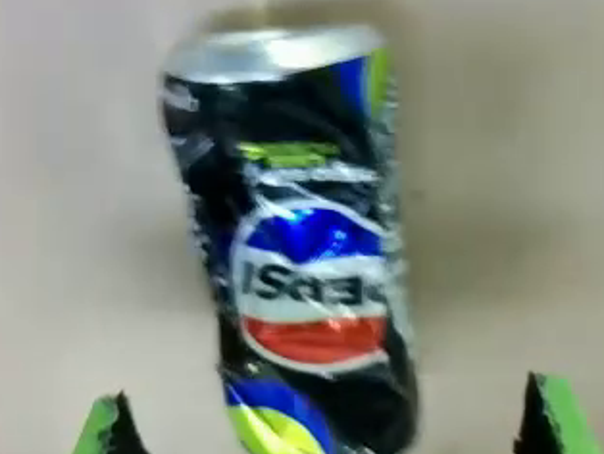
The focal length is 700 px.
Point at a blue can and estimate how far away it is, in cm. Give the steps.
Location: (301, 256)
Edge pixels: (204, 267), (398, 241)
Apparent size = sqrt((398 - 204)^2 + (267 - 241)^2) = 196 px
Actual size ≈ 4.6 cm
Depth = focal length * actual size / apparent size = 700 * 4.6 / 196 = 16.4 cm
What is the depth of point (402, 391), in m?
0.17
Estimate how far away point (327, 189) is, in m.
0.15
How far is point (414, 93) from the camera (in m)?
0.18
